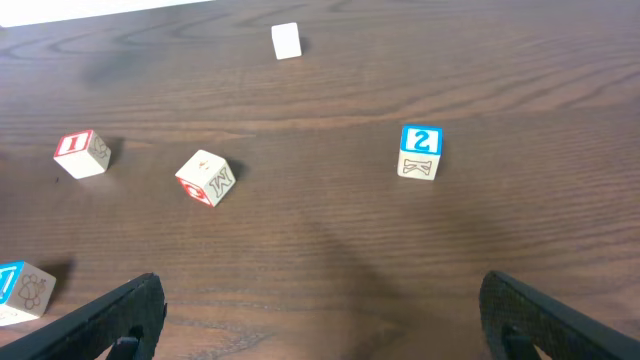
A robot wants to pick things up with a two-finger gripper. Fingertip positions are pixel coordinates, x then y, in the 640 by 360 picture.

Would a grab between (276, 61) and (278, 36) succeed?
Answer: Yes

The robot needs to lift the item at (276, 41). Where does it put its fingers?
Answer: [[257, 53], [318, 41]]

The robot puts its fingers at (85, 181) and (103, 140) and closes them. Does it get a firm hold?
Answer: Yes

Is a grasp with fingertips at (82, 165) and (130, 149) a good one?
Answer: No

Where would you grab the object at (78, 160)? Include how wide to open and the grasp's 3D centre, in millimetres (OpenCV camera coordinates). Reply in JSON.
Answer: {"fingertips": [[102, 174], [110, 141]], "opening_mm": 46, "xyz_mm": [-204, -21, 312]}

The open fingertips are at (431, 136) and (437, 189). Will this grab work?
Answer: Yes

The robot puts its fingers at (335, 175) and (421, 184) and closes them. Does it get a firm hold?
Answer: No

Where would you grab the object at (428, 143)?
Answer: [[386, 155], [451, 164]]

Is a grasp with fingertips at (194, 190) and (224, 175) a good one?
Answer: No

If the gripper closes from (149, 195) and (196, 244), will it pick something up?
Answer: No

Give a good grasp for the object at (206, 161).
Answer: [[203, 222], [217, 153]]

